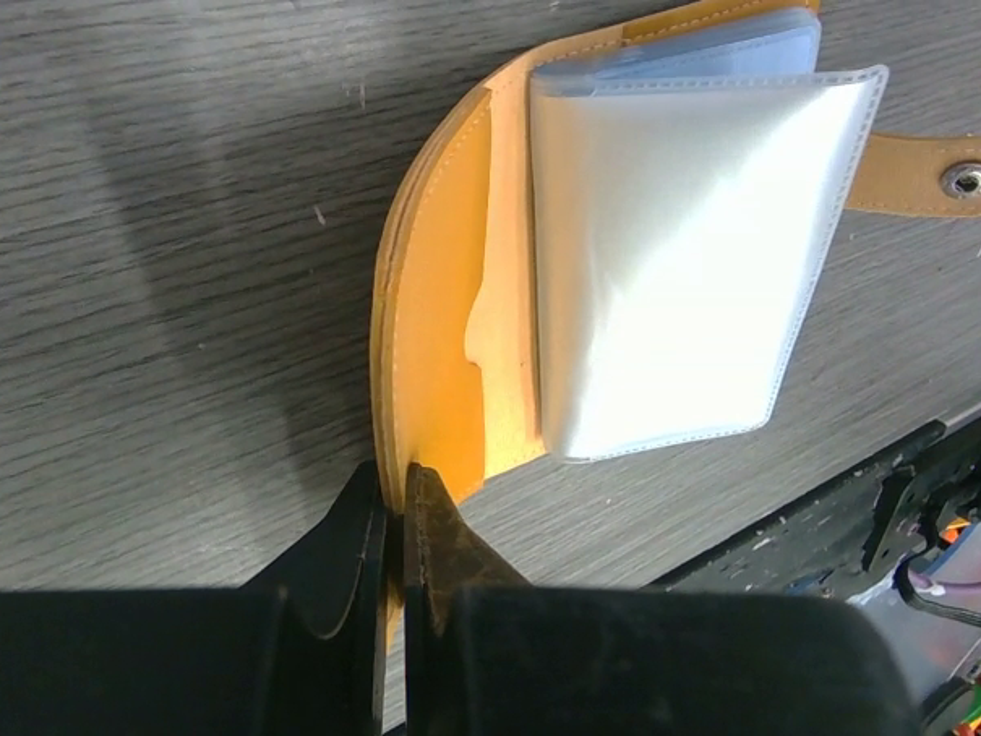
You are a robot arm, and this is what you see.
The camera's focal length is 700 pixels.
From the wrist camera, does the wallet seen at [453, 307] show up left or right of the gripper? Reply in plain English. To bring the tool in line with the wallet seen at [453, 307], nudge it right.
Report the distance the wallet seen at [453, 307] lies ahead of the fingertips along the gripper's heading. Reply in plain English. Ignoring sideways offset, the wallet seen at [453, 307] is ahead of the fingertips along the gripper's axis by 0.024 meters.
